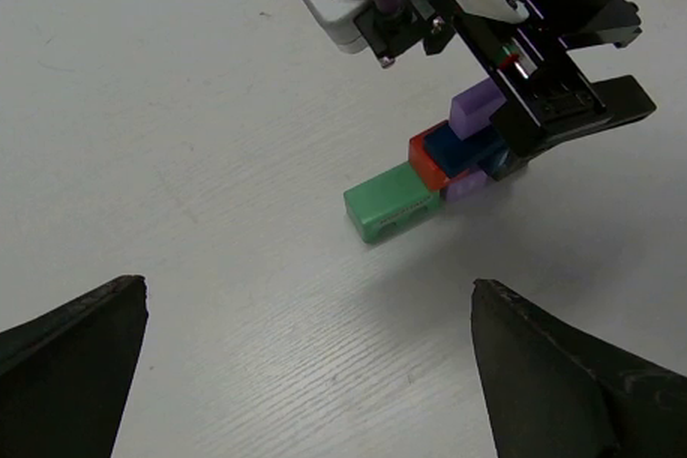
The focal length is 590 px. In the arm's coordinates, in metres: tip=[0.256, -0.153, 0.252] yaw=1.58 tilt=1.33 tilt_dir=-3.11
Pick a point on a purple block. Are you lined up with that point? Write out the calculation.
Purple block: pixel (473, 107)
Spot straight below the gripper: (351, 419)
Offset right in the picture ≈ 0.075 m
Offset up in the picture ≈ 0.154 m
Picture right, in the arm's axes = (cos(yaw), sin(yaw)) = (cos(1.58), sin(1.58)) = (-0.009, 1.000)
Picture up, in the arm's axes = (-sin(yaw), cos(yaw)) = (-1.000, -0.009)
Move = offset right × picture right + offset up × picture up = 0.075 × (-0.009, 1.000) + 0.154 × (-1.000, -0.009) = (-0.155, 0.074) m
Goal = tip + move = (0.256, -0.153) + (-0.155, 0.074) = (0.101, -0.079) m
Length of the move = √((-0.155)² + 0.074²) = 0.172 m
Lined up (within 0.02 m)? 0.172 ≥ 0.02, so no
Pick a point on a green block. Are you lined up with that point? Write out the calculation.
Green block: pixel (386, 204)
Spot straight below the gripper: (351, 419)
Offset right in the picture ≈ 0.026 m
Offset up in the picture ≈ 0.134 m
Picture right, in the arm's axes = (cos(yaw), sin(yaw)) = (cos(1.58), sin(1.58)) = (-0.009, 1.000)
Picture up, in the arm's axes = (-sin(yaw), cos(yaw)) = (-1.000, -0.009)
Move = offset right × picture right + offset up × picture up = 0.026 × (-0.009, 1.000) + 0.134 × (-1.000, -0.009) = (-0.134, 0.025) m
Goal = tip + move = (0.256, -0.153) + (-0.134, 0.025) = (0.122, -0.128) m
Length of the move = √((-0.134)² + 0.025²) = 0.136 m
Lined up (within 0.02 m)? 0.136 ≥ 0.02, so no
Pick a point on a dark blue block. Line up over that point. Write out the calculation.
Dark blue block: pixel (455, 155)
Spot straight below the gripper: (351, 419)
Offset right in the picture ≈ 0.067 m
Offset up in the picture ≈ 0.141 m
Picture right, in the arm's axes = (cos(yaw), sin(yaw)) = (cos(1.58), sin(1.58)) = (-0.009, 1.000)
Picture up, in the arm's axes = (-sin(yaw), cos(yaw)) = (-1.000, -0.009)
Move = offset right × picture right + offset up × picture up = 0.067 × (-0.009, 1.000) + 0.141 × (-1.000, -0.009) = (-0.142, 0.066) m
Goal = tip + move = (0.256, -0.153) + (-0.142, 0.066) = (0.114, -0.087) m
Length of the move = √((-0.142)² + 0.066²) = 0.157 m
Lined up to begin with (within 0.02 m)? 0.157 ≥ 0.02, so no
